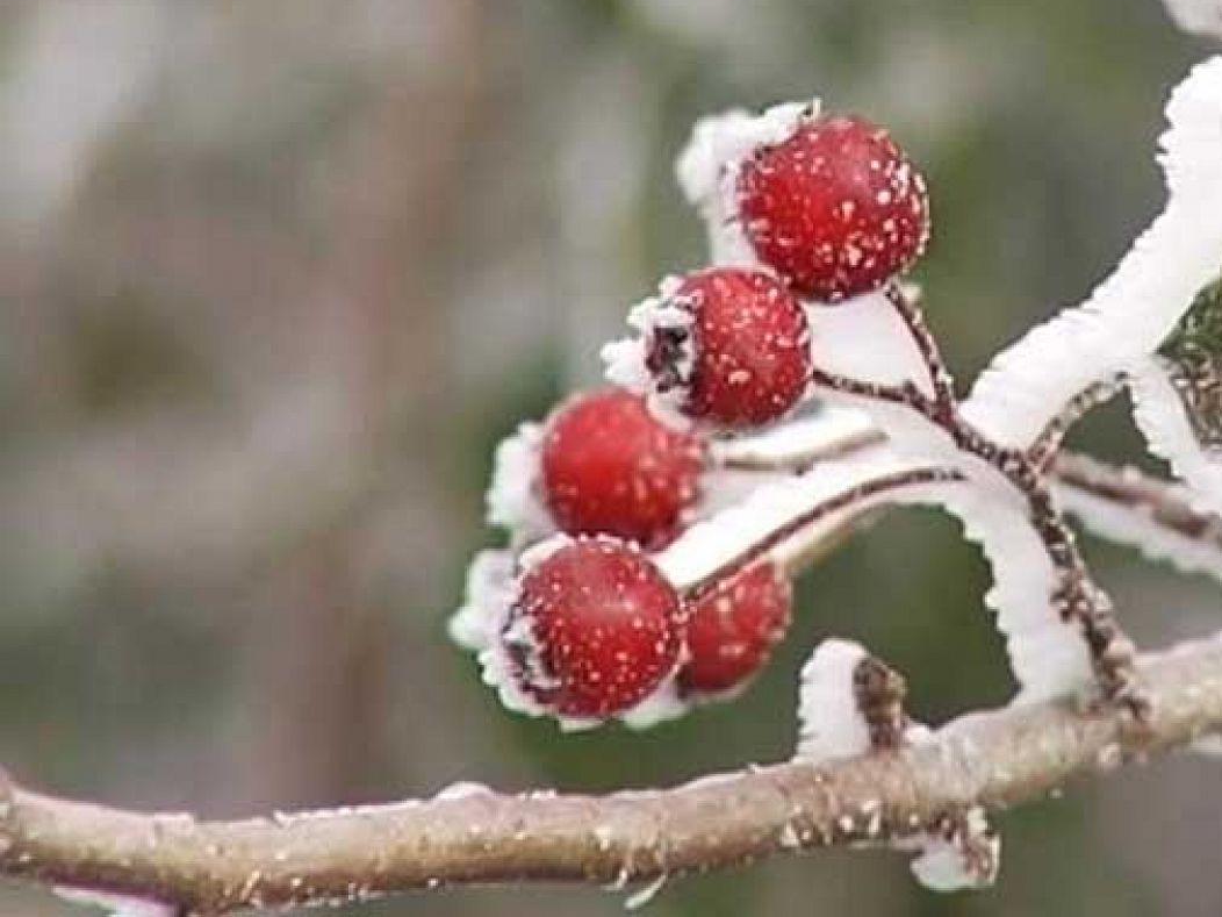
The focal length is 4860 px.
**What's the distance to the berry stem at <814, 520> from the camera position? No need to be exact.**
I'd estimate 21 cm.

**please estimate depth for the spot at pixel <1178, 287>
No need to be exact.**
About 19 cm from the camera.

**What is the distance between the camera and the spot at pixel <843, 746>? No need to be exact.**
That's 21 cm.

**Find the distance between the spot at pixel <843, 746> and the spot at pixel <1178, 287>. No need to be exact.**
~3 cm

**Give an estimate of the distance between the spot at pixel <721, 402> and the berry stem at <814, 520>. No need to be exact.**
~2 cm

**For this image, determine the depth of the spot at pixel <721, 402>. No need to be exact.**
Estimated at 19 cm.

